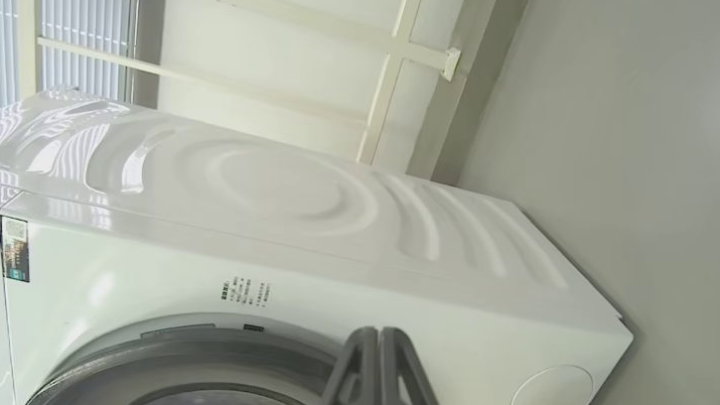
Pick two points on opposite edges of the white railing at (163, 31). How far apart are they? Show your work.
Real size ≈ 82.8 cm
Opposite edges: (17, 31), (411, 31)
Size in the image = 411 - 17 = 394 px
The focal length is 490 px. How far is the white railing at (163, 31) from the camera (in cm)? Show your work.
Distance = focal length × real size / size in the image = 490 × 82.8 / 394 = 103.0 cm
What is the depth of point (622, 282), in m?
0.626
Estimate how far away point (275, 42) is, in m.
1.089
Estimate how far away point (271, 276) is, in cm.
46.2
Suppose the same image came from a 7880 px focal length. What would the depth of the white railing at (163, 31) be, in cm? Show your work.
Distance = focal length × real size / size in the image = 7880 × 82.8 / 394 = 1656.0 cm
